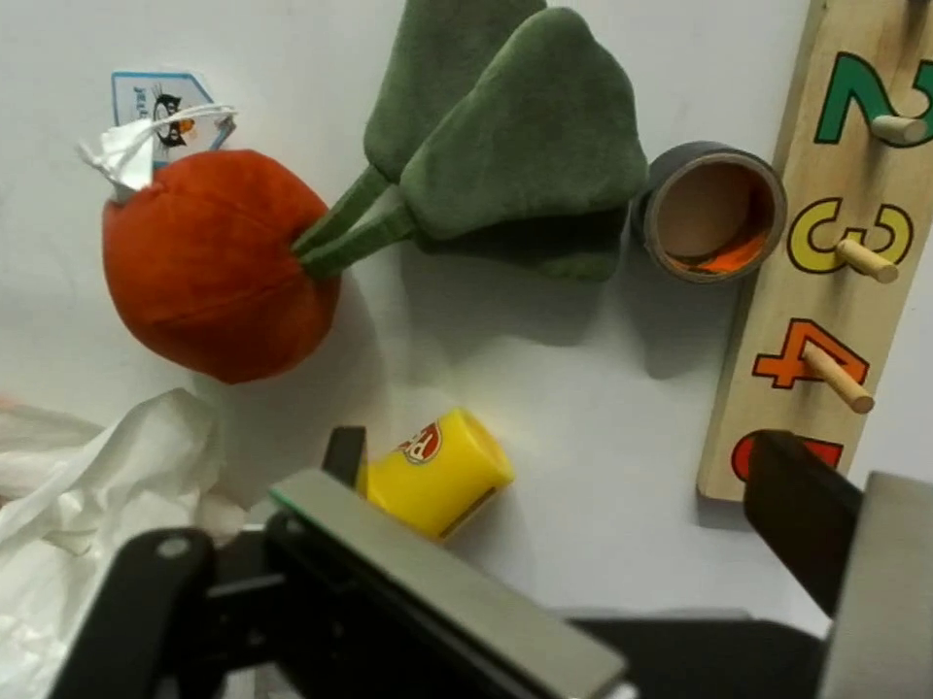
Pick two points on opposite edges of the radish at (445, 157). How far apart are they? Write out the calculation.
True size: about 17.5 cm
Opposite edges: (105, 256), (634, 103)
Size in pixels = sqrt((634 - 105)^2 + (256 - 103)^2) = 551 px
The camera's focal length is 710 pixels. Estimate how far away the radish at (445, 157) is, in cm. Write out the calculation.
Depth = focal length * true size / size in pixels = 710 * 17.5 / 551 = 22.5 cm
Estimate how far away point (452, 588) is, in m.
0.088
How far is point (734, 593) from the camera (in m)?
0.325
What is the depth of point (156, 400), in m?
0.262
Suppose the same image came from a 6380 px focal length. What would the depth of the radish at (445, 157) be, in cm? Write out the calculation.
Depth = focal length * true size / size in pixels = 6380 * 17.5 / 551 = 202.6 cm
